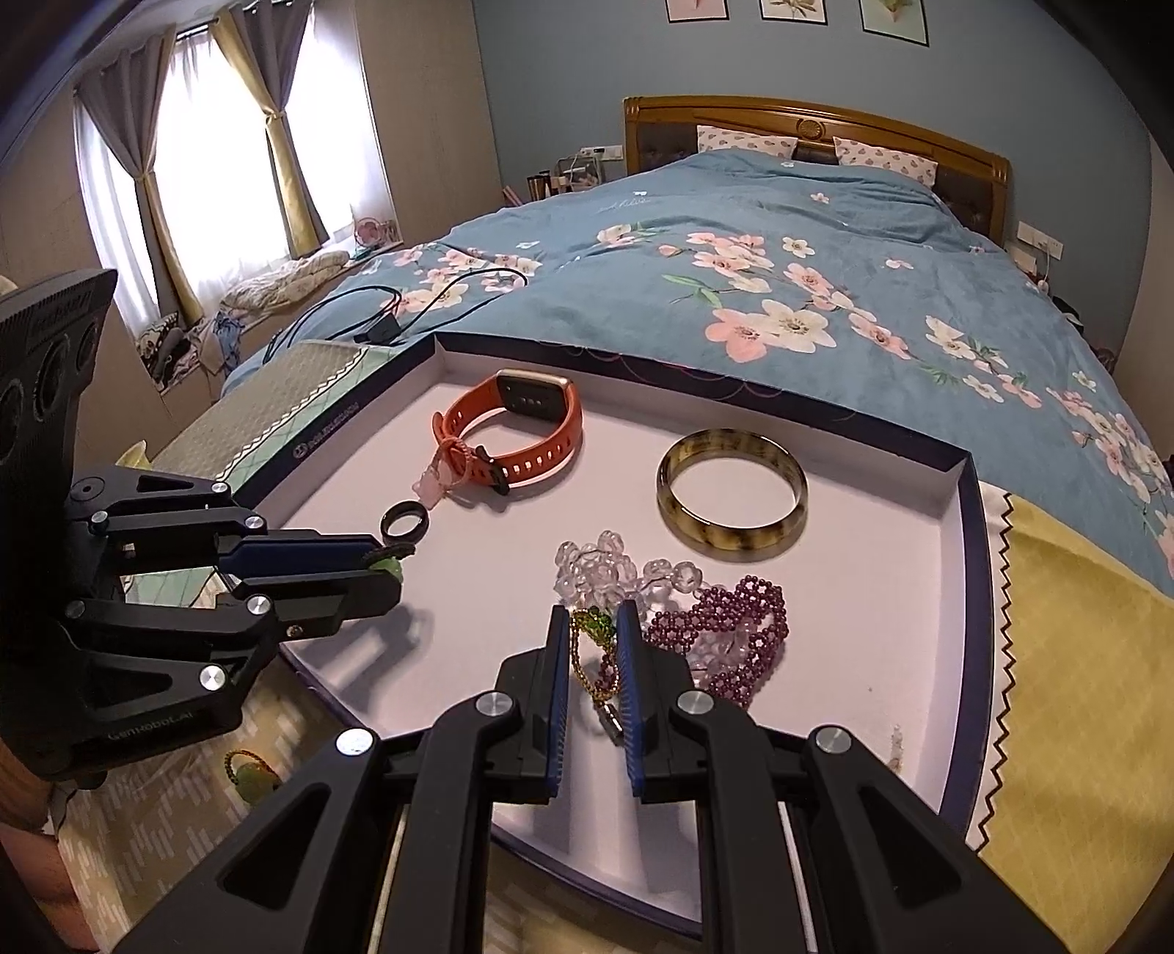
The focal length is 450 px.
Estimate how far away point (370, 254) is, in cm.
187.9
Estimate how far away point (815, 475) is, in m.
0.180
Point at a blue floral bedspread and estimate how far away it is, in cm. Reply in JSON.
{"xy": [829, 282], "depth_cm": 54.6}
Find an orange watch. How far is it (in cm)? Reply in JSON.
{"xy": [540, 395], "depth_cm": 21.1}
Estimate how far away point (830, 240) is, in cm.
69.9
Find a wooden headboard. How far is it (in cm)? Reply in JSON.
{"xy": [658, 124], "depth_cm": 153.4}
